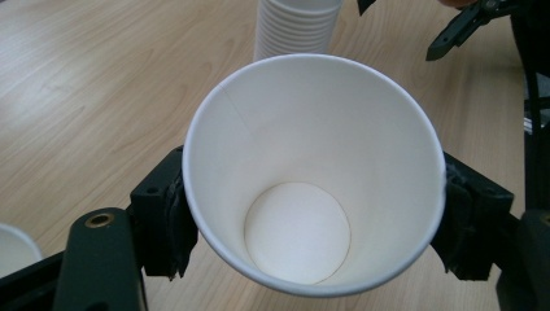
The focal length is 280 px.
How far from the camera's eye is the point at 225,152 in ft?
0.32

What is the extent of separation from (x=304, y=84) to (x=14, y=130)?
0.28m

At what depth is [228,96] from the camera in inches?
3.60

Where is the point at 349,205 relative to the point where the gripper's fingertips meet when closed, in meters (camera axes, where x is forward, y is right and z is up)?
(0.016, 0.024, -0.021)

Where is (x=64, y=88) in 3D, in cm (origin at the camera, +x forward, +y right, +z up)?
(27.2, -20.5, 6.5)

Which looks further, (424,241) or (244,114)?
(244,114)

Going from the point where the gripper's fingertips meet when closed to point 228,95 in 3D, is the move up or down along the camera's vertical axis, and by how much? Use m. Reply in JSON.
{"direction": "up", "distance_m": 0.021}

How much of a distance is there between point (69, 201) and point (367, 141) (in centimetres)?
22.7

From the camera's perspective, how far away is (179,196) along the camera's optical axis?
0.08 meters

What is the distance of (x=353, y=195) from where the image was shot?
122mm

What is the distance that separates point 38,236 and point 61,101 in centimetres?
13.0

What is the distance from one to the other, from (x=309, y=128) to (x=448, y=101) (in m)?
0.29

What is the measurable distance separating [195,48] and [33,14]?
189mm

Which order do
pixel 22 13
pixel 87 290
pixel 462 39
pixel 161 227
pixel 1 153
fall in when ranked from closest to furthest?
pixel 87 290 → pixel 161 227 → pixel 462 39 → pixel 1 153 → pixel 22 13

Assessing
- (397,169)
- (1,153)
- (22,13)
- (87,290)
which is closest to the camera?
(87,290)

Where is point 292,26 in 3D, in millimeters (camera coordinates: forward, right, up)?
(233, 14, 107)

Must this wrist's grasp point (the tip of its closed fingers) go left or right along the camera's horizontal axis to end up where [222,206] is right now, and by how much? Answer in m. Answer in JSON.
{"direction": "left", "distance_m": 0.028}

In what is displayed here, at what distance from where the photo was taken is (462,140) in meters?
0.30

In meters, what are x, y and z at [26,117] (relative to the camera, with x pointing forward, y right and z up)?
(0.250, -0.222, 0.034)

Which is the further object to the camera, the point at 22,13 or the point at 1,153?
the point at 22,13

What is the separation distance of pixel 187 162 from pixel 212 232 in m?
0.02

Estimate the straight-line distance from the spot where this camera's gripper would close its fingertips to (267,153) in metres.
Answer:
0.02

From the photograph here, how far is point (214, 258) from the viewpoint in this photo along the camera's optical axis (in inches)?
8.14

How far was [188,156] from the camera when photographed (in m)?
0.08

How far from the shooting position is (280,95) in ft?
0.33

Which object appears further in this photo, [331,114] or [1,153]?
[1,153]

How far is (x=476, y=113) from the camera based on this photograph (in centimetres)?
32.5
